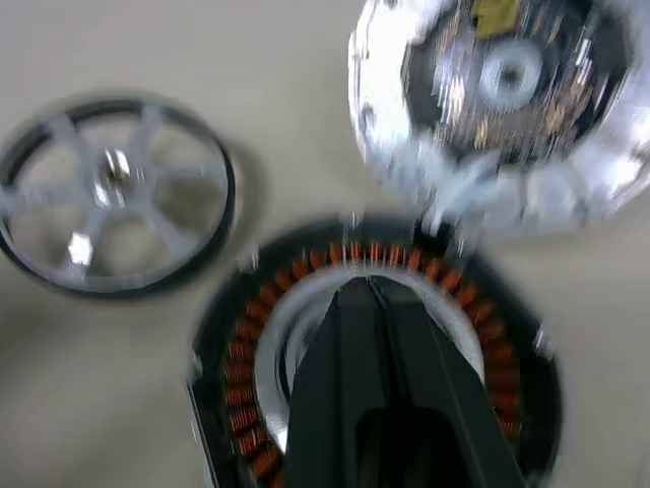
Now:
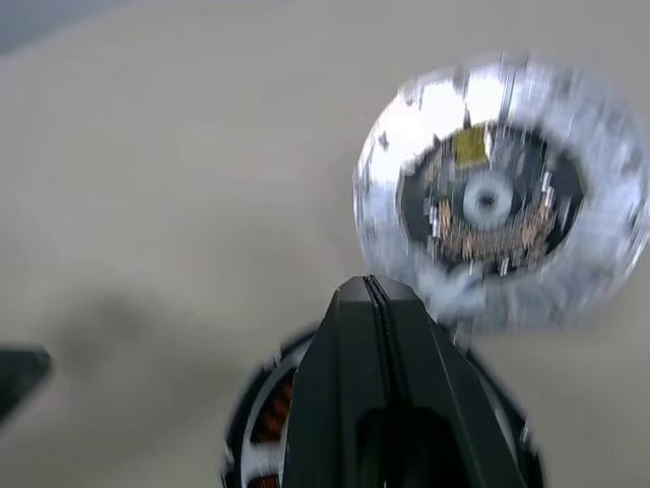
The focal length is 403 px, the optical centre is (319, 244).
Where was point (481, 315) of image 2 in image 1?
[494, 211]
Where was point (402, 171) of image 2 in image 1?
[409, 39]
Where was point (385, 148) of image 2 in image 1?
[391, 6]
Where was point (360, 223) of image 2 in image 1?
[355, 102]
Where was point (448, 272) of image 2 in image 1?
[457, 163]
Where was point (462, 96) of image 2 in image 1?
out of view
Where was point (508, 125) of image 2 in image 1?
out of view
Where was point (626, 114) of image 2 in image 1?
out of view
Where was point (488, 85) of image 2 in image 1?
out of view
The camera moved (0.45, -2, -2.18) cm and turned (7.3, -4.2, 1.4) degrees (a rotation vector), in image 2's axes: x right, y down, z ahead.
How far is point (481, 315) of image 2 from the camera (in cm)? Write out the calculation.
Same point in image 1: (494, 211)
Lens distortion: small
Without the rotation = (494, 211) rotated by (-7.3, 4.2, -1.4) degrees = (529, 257)
Disparity in y = 257 - 315 = -58 px
Pixels from centre = 257 - 244 = 13 px
Depth = (focal length · move down - pixels from centre · move ahead) / disparity = (403 · (-2) - 13 · (-2.18)) / (-58) = (-806 - (-28.34)) / (-58) = -777.66 / (-58) = 13.4 cm
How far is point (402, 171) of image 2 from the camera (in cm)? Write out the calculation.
Same point in image 1: (409, 39)
Lens distortion: small
Without the rotation = (409, 39) rotated by (-7.3, 4.2, -1.4) degrees = (430, 95)
Disparity in y = 95 - 171 = -76 px
Pixels from centre = 95 - 244 = -149 px
Depth = (focal length · move down - pixels from centre · move ahead) / disparity = (403 · (-2) - (-149) · (-2.18)) / (-76) = (-806 - 324.82) / (-76) = -1130.82 / (-76) = 14.9 cm
